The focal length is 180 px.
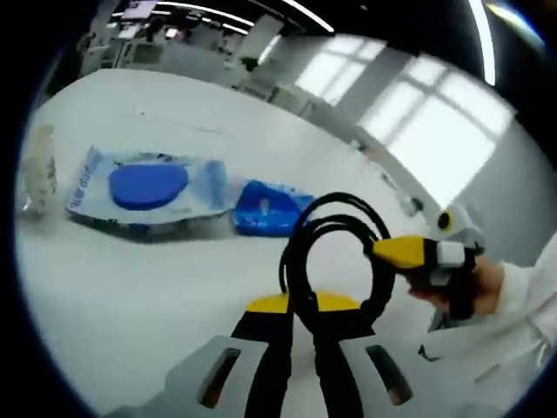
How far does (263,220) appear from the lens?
241mm

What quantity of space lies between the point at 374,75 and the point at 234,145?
3126mm

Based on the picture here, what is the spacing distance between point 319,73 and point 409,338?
415.8 cm

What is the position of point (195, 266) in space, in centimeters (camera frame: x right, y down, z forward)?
(-10.1, 5.1, 15.8)

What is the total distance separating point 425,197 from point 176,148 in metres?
2.346

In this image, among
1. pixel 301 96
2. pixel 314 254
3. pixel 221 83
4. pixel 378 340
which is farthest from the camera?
pixel 301 96

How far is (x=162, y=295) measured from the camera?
0.118 metres

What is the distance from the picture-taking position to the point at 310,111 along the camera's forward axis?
283.9 centimetres

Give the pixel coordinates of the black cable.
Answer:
(335,252)

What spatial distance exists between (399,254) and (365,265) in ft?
0.675

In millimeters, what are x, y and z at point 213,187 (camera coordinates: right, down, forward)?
(-96, -31, 196)

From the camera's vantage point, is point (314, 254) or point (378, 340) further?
point (314, 254)

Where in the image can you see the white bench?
(130, 305)

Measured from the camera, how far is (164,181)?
17.2 centimetres

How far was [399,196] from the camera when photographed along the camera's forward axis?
111.1 cm

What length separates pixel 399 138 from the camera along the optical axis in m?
2.037

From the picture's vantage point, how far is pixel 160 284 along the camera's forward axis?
124 mm

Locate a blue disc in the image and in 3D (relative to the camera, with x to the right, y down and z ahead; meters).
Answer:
[148,187], at (-0.167, -0.030, 0.155)

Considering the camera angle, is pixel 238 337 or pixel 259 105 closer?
pixel 238 337

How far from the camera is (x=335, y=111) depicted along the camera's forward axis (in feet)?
8.948
